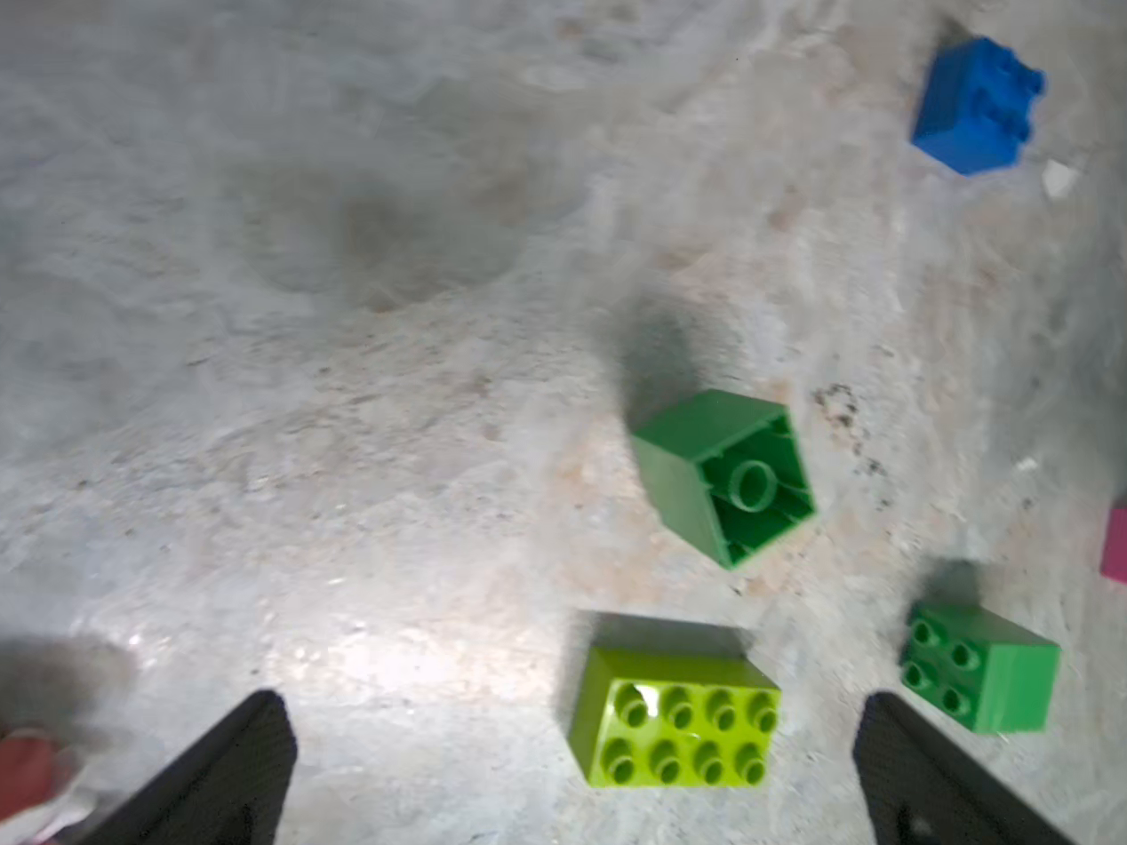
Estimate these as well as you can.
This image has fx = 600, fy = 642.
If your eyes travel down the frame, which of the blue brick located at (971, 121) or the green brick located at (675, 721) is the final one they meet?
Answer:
the green brick
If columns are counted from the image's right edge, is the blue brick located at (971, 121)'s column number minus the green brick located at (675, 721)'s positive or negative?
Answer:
negative
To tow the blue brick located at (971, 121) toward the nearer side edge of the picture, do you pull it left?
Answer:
no
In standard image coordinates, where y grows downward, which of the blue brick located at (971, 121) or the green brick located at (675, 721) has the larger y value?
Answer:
the green brick
